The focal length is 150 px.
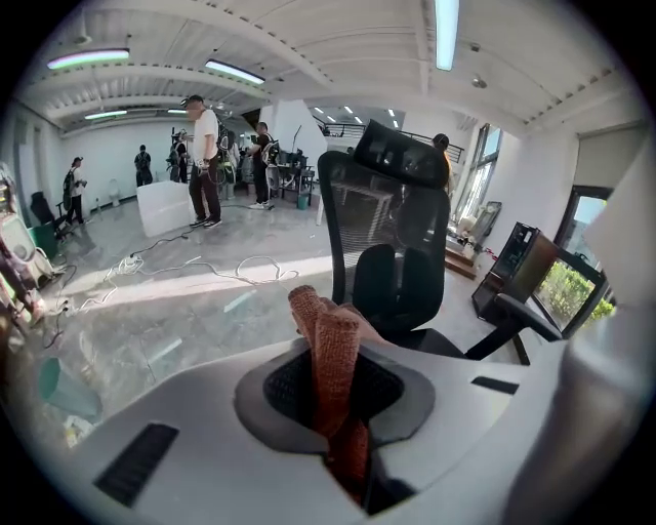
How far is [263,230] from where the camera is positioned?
6.950 feet

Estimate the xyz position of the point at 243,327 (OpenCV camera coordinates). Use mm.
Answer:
(-528, 402, 843)

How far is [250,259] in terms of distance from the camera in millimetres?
1456

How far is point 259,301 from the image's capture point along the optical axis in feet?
3.42

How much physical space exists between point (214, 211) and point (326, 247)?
1.80 meters

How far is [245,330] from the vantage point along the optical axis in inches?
32.68

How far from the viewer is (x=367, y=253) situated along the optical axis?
0.42m

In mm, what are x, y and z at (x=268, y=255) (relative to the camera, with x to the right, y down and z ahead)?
(-649, -69, 1580)

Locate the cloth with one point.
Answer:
[333,360]

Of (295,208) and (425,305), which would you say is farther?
(295,208)

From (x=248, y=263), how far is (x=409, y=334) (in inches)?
56.49

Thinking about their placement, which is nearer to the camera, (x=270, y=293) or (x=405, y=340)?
(x=405, y=340)

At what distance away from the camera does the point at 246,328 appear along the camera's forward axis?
843 mm

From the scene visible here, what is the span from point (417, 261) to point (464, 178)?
26.147 ft

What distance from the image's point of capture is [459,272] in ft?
6.94

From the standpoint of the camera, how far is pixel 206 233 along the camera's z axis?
177.2 cm

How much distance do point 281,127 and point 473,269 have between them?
220.99 inches

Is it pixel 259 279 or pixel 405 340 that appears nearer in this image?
pixel 405 340
